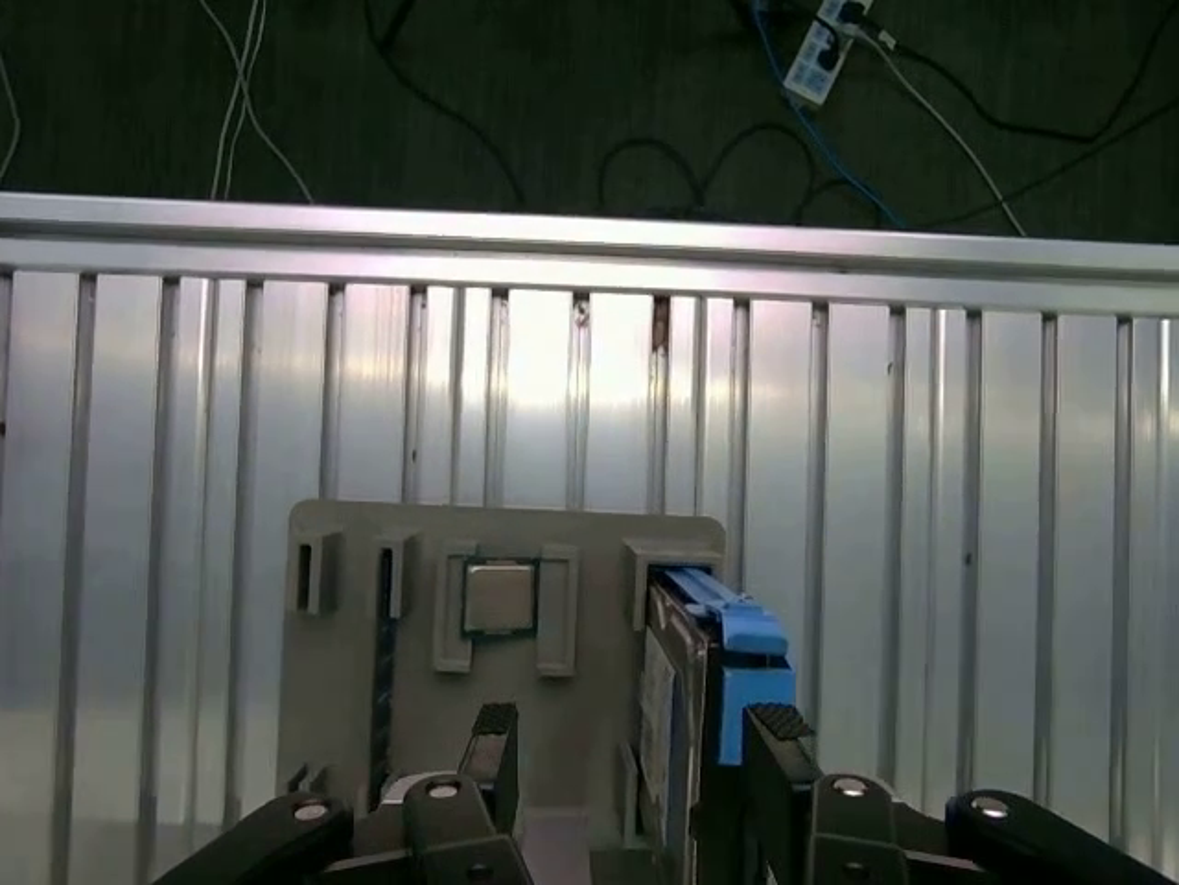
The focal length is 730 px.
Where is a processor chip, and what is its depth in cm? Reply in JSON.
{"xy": [494, 598], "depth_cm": 33.7}
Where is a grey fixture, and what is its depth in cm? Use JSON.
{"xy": [341, 701], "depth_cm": 34.1}
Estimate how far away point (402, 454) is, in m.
0.357
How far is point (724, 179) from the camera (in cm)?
121.2
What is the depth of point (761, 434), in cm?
36.4
